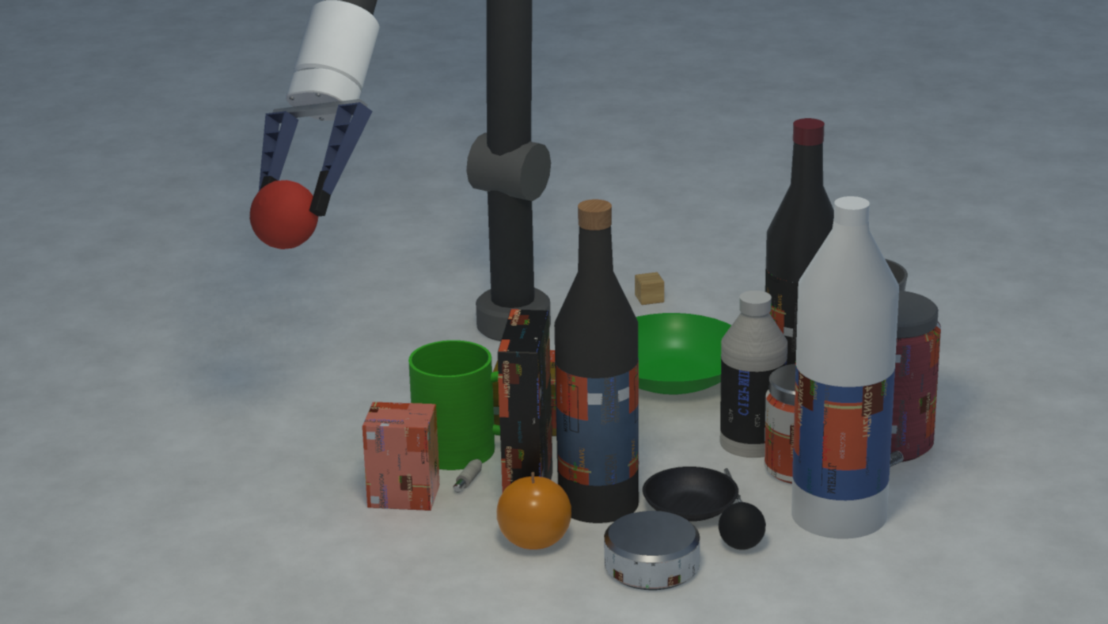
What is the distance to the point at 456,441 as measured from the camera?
2.09 meters

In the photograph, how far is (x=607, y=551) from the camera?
1917 mm

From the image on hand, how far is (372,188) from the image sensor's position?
2.77 meters

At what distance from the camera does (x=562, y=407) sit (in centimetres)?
197.9

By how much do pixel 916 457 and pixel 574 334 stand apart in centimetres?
39.0

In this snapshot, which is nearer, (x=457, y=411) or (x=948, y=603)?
(x=948, y=603)

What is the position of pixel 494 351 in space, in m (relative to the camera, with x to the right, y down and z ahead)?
(-0.064, 0.043, 2.338)

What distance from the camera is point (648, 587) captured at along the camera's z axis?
1.90m

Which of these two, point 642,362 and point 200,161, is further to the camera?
point 200,161

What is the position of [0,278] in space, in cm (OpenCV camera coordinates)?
(-64.5, -3.9, 253.9)

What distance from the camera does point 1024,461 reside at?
210.1cm

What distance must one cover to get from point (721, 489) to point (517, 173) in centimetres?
43.2

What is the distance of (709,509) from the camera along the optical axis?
79.61 inches

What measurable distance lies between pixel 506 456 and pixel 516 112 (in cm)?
43.6

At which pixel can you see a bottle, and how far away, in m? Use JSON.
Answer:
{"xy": [844, 381], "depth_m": 1.910}

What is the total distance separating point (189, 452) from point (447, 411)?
0.888 feet

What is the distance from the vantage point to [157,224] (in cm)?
267.6

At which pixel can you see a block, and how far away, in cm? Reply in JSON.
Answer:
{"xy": [649, 288], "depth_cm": 242.9}

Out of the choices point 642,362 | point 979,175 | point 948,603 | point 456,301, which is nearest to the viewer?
point 948,603
